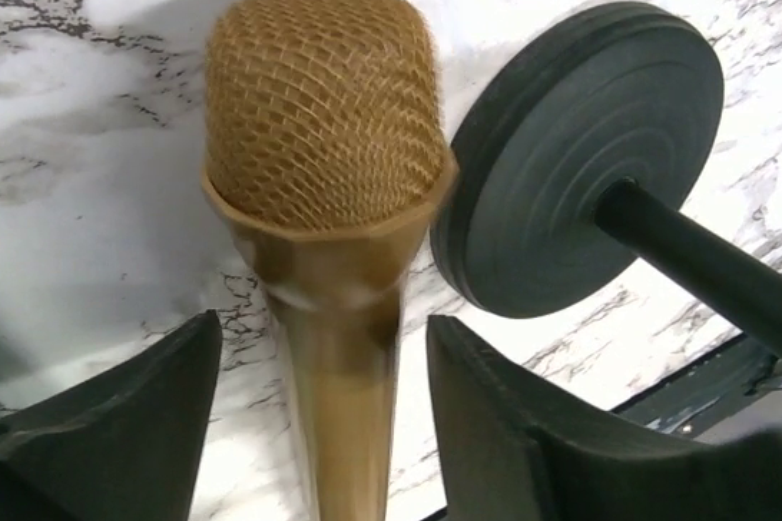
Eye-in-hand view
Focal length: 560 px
the microphone offset from gripper (L/R) (millimetres; positive means left):
-3
